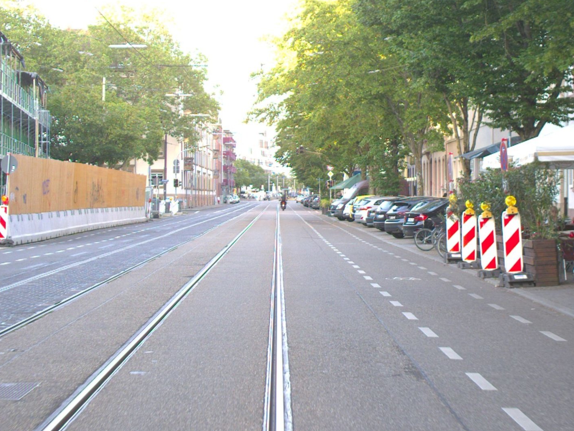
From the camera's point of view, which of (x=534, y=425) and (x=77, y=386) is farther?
(x=77, y=386)

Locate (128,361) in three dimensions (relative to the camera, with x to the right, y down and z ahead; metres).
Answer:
(-1.48, 1.35, 12.88)

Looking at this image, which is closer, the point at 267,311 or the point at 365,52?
the point at 267,311

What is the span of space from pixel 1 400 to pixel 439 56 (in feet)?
88.5

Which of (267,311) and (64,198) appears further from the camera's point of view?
(64,198)

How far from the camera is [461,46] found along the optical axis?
33048 mm

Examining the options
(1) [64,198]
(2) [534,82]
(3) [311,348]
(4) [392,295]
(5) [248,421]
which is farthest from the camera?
(1) [64,198]

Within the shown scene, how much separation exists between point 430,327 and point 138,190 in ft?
209

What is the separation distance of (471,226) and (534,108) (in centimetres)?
320

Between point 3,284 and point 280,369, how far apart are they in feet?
42.0

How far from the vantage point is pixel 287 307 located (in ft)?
63.6

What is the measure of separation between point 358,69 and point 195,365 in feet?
165

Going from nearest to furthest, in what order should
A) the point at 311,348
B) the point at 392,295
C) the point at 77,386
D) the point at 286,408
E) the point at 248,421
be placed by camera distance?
the point at 248,421, the point at 286,408, the point at 77,386, the point at 311,348, the point at 392,295

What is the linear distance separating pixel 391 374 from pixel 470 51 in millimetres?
22077

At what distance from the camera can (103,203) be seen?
211 ft

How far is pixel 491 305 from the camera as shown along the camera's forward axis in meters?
19.9

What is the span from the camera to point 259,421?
9.40 meters

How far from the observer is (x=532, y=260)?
77.2 feet

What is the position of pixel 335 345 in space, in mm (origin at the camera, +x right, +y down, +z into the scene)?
(489, 1309, 14059)

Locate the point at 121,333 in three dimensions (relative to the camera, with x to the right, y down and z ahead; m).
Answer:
(-1.84, 1.29, 15.35)

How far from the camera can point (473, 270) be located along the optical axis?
28.5 m

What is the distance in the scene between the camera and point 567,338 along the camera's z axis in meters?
15.5

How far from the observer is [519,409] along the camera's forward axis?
33.7ft
